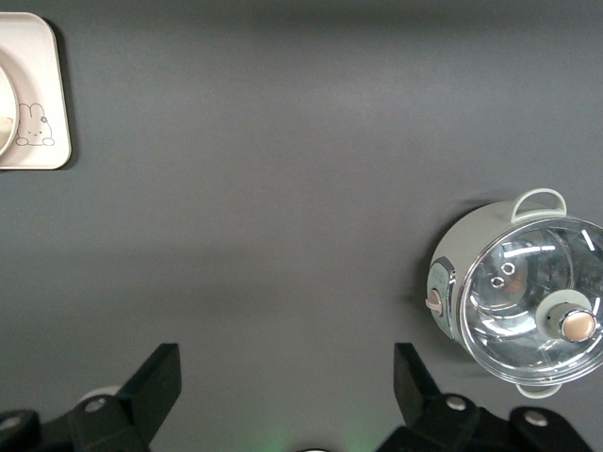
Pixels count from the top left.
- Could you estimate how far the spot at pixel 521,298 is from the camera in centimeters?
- 55.6 cm.
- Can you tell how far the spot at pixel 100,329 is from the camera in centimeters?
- 63.5 cm.
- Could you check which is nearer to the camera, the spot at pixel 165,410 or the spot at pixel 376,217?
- The spot at pixel 165,410.
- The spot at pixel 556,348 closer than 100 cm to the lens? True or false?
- True.
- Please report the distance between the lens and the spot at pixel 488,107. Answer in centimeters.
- 55.2 cm.
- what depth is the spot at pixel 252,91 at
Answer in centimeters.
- 54.8 cm.
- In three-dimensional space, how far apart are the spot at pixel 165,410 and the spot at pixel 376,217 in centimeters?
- 49.1 cm.
